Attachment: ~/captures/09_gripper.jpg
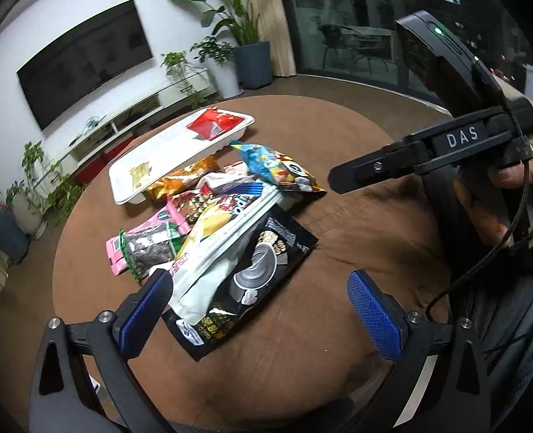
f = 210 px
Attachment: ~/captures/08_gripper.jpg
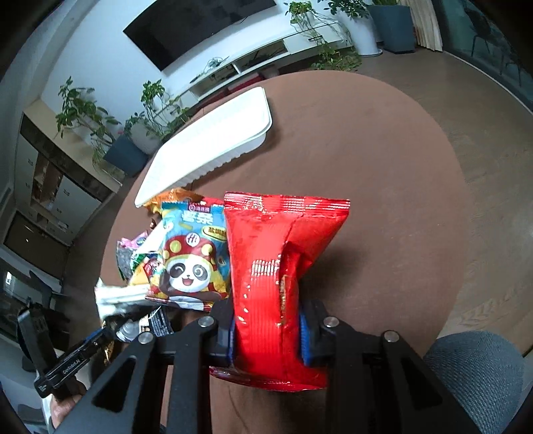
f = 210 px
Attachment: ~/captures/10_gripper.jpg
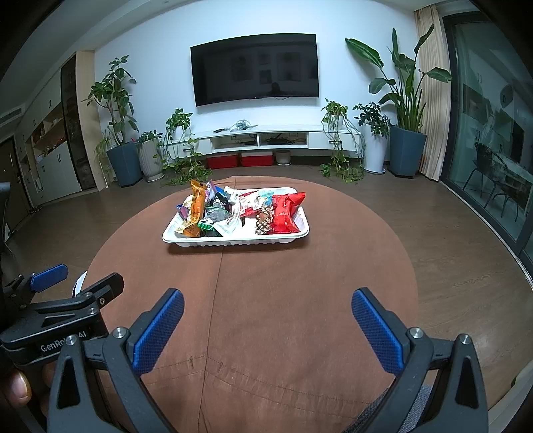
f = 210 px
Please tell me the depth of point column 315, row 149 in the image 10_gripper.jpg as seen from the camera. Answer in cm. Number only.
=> 188.8
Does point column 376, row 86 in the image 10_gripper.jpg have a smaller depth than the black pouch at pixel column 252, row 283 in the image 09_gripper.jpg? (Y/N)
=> N
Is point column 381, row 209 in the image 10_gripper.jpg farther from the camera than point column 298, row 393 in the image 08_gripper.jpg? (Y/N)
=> Y
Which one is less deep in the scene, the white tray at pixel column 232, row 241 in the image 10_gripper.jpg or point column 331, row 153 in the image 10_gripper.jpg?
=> white tray at pixel column 232, row 241 in the image 10_gripper.jpg
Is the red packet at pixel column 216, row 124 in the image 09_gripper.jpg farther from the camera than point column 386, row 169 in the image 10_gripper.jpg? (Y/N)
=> N
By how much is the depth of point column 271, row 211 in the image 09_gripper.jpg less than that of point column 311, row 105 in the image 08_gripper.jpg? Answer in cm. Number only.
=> 6.4
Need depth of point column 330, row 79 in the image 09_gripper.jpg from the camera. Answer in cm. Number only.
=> 218.2
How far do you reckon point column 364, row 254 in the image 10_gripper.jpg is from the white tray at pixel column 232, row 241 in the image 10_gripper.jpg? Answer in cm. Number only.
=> 23.5
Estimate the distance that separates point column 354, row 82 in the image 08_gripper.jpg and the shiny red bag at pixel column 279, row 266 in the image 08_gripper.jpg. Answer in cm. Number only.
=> 34.3
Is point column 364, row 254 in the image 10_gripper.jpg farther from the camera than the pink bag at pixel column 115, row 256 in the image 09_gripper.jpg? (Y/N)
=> Y
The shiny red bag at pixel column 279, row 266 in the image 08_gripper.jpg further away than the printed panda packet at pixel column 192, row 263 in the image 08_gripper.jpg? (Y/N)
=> N
